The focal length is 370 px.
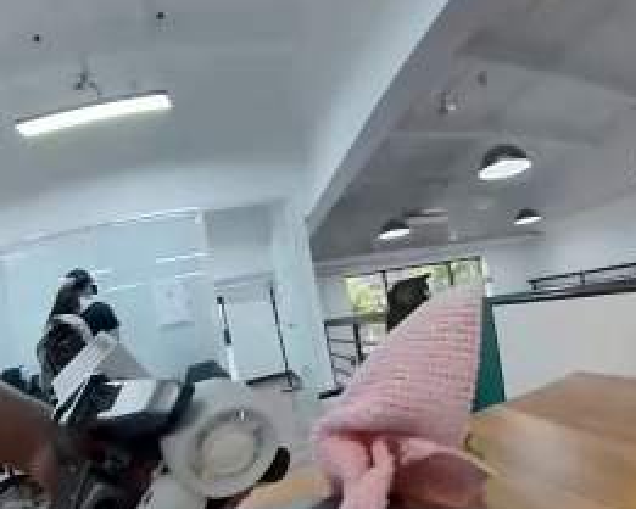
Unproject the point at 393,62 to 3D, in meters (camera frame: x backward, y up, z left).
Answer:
(-1.818, 1.011, -0.366)

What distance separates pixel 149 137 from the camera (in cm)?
382.8

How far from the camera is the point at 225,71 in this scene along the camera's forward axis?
3611 mm

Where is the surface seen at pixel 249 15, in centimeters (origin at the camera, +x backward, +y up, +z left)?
(-304.3, 209.9, 63.4)

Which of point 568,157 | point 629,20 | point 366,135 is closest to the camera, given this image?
point 366,135

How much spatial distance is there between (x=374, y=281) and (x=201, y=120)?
3.479 meters

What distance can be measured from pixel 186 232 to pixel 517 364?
3503mm

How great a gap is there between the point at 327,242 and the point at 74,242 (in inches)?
134.51

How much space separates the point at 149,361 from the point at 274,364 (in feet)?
6.837

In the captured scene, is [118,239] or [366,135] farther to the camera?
[118,239]

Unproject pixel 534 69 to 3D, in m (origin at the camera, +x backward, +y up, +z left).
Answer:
(-3.700, 2.260, -2.427)

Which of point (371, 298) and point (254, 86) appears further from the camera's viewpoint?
point (371, 298)

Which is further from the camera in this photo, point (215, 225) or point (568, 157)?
point (568, 157)

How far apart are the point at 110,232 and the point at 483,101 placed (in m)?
4.612

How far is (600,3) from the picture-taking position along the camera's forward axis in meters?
2.661

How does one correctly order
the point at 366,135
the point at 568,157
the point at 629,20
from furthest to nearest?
the point at 568,157, the point at 629,20, the point at 366,135

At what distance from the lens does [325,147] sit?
3248 mm

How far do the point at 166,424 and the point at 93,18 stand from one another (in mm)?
3679

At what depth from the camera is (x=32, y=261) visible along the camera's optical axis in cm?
342.3

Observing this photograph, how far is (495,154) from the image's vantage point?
130.60 inches

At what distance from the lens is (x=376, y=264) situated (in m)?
5.837

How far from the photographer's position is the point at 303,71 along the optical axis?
3.546m

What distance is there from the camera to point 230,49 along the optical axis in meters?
3.359
